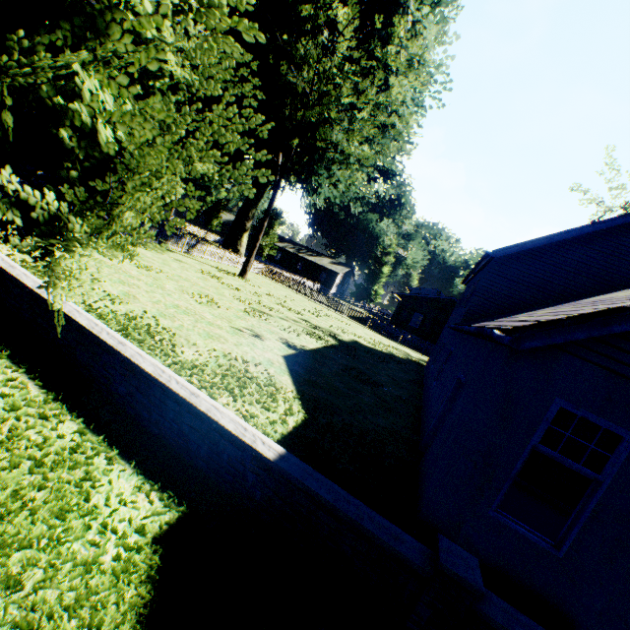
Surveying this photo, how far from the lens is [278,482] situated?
151 inches

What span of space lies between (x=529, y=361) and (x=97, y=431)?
614cm

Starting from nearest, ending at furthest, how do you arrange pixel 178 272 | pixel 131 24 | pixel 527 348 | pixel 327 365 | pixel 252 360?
1. pixel 131 24
2. pixel 527 348
3. pixel 252 360
4. pixel 327 365
5. pixel 178 272

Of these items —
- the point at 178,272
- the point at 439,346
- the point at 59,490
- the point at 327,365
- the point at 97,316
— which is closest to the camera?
the point at 59,490

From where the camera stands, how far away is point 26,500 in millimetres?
2914

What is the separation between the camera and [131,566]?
9.18 feet

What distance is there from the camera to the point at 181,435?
433 centimetres

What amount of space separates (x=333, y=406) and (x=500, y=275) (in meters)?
10.1

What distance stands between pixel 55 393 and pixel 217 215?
48.7m

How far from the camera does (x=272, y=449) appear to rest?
3953 millimetres

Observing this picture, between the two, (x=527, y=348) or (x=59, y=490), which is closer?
(x=59, y=490)

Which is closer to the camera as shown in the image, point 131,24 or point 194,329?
point 131,24

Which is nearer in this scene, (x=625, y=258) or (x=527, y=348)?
(x=527, y=348)

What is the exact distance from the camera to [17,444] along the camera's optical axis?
339cm

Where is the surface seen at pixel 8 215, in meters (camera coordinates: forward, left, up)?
(2.36, 2.30, 0.75)

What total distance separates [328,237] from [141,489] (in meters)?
67.3

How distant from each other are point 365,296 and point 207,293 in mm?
49994

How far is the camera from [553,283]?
1304 cm

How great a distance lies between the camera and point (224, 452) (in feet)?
13.4

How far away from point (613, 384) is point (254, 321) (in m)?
11.5

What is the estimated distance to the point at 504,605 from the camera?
313cm

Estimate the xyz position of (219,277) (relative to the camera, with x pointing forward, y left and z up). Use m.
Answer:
(20.86, 6.36, 2.51)

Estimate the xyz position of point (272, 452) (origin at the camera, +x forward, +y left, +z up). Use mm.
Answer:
(3920, 533, -1709)
